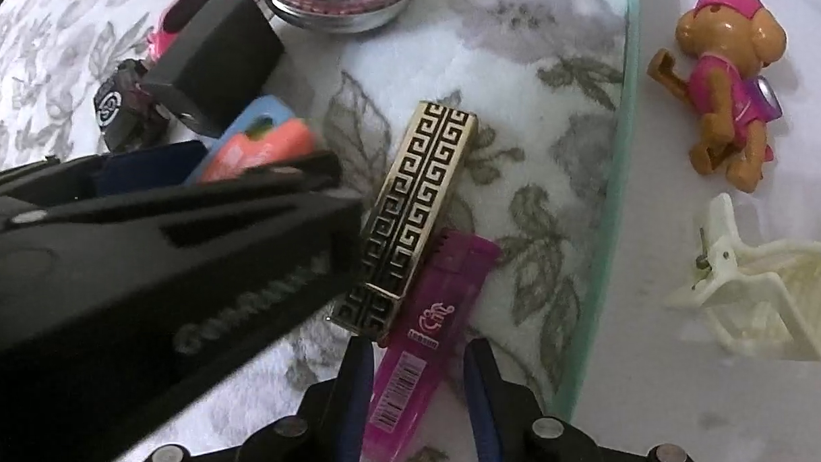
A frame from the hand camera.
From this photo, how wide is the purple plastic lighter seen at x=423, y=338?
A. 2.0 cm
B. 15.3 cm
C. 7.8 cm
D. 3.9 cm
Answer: A
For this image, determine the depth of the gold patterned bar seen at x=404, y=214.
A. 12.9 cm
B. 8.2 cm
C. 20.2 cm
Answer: A
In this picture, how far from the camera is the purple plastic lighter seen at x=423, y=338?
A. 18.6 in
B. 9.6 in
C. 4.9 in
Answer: C
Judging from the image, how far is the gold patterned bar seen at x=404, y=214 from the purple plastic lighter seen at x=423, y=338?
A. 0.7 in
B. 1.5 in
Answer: B
